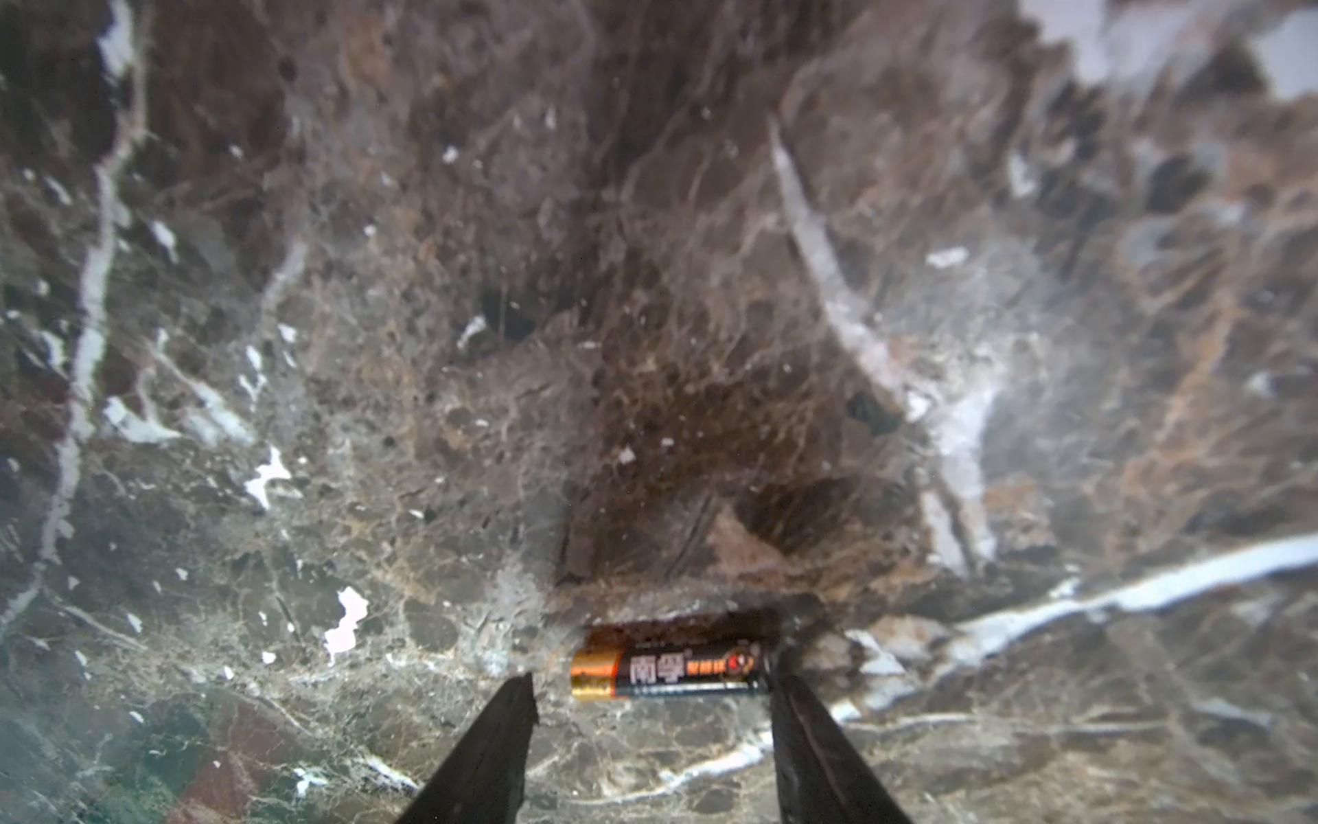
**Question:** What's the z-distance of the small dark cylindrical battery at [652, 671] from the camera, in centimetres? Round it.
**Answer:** 10 cm

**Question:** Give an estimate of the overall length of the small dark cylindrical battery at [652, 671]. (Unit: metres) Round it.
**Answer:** 0.04 m

